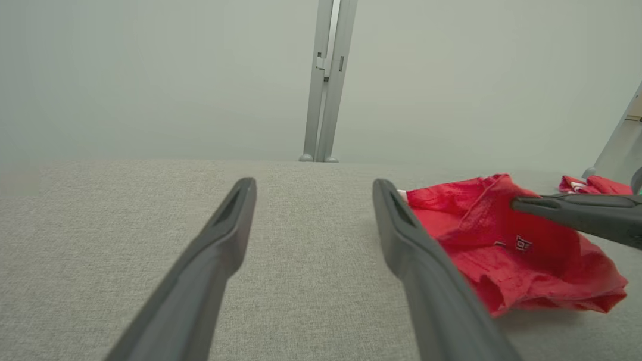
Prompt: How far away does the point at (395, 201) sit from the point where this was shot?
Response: 10.0 centimetres.

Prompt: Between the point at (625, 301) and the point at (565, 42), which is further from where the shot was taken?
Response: The point at (565, 42).

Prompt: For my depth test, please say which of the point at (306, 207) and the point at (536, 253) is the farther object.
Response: The point at (306, 207).

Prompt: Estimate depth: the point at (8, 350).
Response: 17.2 centimetres.

